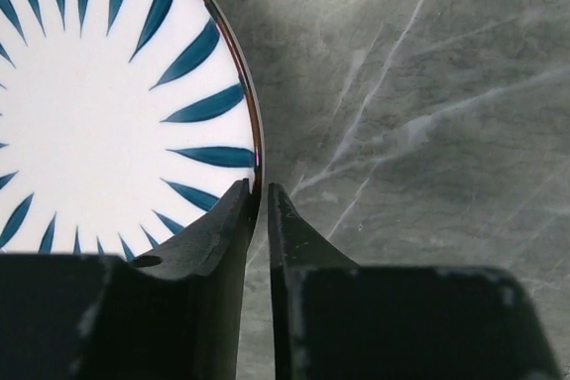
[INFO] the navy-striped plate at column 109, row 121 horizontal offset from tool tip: 75 millimeters left.
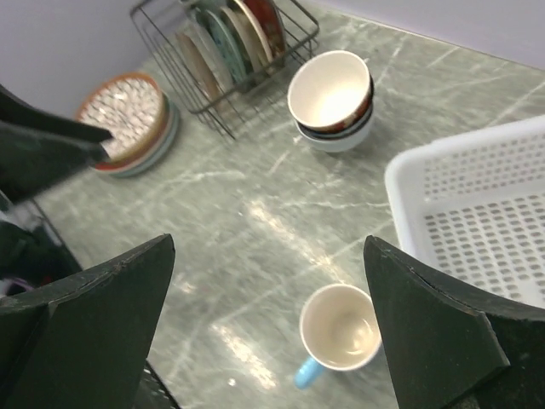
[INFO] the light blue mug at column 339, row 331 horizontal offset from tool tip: 80 millimeters right.
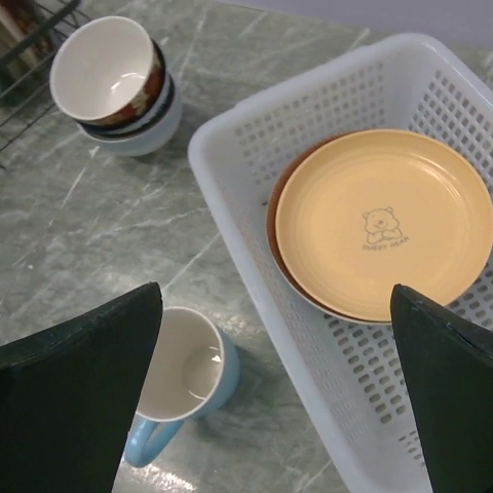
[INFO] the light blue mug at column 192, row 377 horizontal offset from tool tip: 85 millimeters left.
